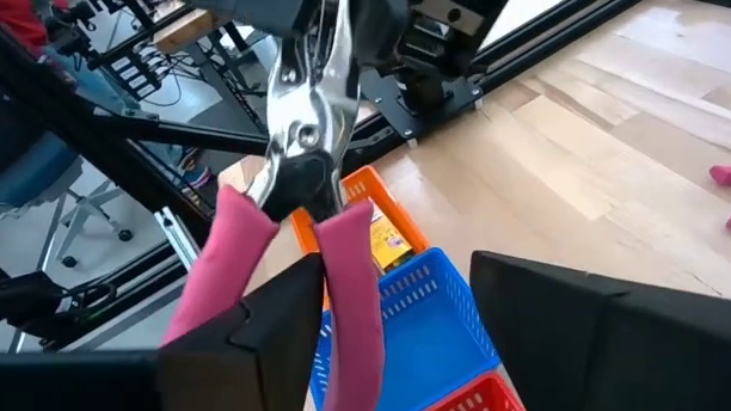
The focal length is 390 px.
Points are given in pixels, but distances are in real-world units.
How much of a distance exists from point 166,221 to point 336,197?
17.14 inches

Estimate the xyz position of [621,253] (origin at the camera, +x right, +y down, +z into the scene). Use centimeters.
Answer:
(22.7, 4.3, 34.2)

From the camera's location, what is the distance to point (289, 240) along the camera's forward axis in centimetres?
50.8

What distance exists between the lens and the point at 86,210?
2.311 meters

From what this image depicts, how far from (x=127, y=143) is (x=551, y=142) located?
47.6 cm

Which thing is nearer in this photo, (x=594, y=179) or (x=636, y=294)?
(x=636, y=294)

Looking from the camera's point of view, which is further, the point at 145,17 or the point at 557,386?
the point at 145,17

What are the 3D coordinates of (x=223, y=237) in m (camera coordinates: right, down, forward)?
(-0.035, 0.008, 0.095)

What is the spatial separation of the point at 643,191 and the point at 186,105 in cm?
271.4

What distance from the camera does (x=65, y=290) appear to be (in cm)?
55.1

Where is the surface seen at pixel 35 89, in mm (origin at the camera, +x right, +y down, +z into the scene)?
(-303, -107, 353)

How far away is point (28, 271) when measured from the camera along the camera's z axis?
2283 millimetres

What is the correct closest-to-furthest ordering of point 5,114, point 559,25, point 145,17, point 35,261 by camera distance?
point 559,25 < point 145,17 < point 5,114 < point 35,261

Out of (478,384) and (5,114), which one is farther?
(5,114)

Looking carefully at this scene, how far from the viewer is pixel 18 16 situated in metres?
1.369

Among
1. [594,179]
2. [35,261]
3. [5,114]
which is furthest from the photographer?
[35,261]

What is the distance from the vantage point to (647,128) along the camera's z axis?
0.411 meters

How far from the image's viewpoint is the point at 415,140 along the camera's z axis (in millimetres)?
526

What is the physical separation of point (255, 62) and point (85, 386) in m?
2.984

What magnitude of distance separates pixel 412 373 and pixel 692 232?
0.886 feet

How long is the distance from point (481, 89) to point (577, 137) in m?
0.152

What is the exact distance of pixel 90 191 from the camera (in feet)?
7.834

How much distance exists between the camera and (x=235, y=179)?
64.3 cm
